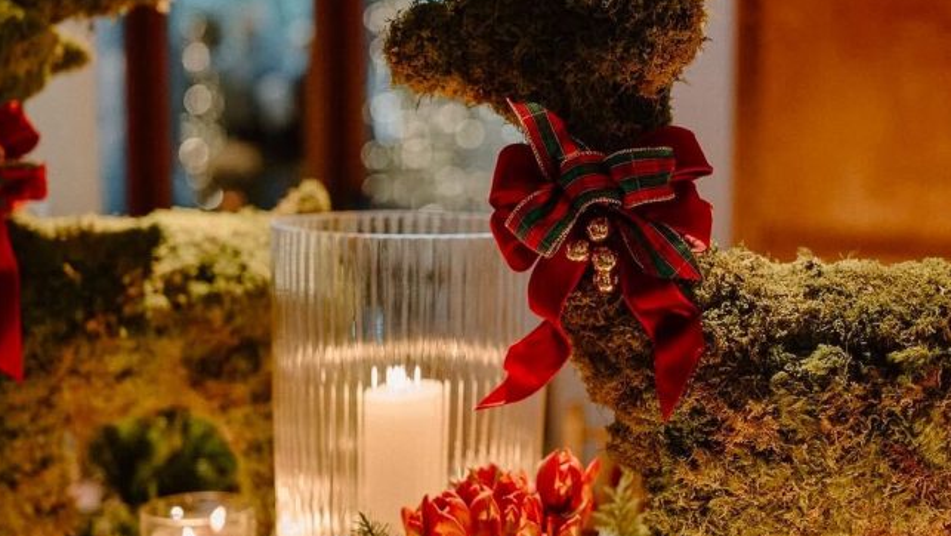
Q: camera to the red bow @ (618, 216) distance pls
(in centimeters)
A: About 152.2 cm
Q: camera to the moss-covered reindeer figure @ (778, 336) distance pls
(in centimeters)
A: About 151.5 cm
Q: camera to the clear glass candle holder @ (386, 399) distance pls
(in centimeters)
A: About 169.9 cm
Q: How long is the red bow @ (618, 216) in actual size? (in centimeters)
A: About 22.2 cm
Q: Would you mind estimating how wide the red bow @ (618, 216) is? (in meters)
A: About 0.142 m
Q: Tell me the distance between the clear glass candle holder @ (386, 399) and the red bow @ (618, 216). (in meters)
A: About 0.285 m
